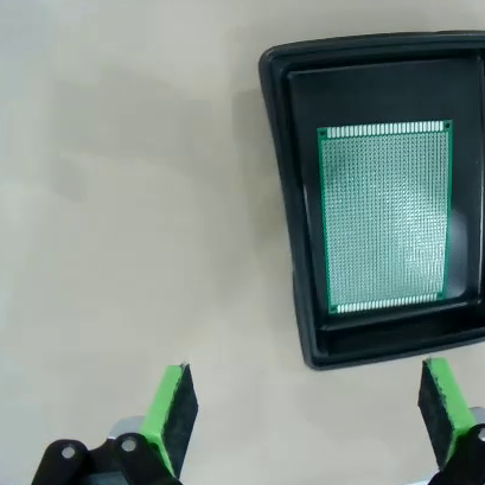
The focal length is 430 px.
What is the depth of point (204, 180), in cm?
24.1
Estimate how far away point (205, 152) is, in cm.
23.5
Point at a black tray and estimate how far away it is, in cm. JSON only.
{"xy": [461, 77], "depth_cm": 22.5}
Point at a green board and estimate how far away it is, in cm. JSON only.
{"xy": [384, 172], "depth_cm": 24.5}
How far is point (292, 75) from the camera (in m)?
0.219
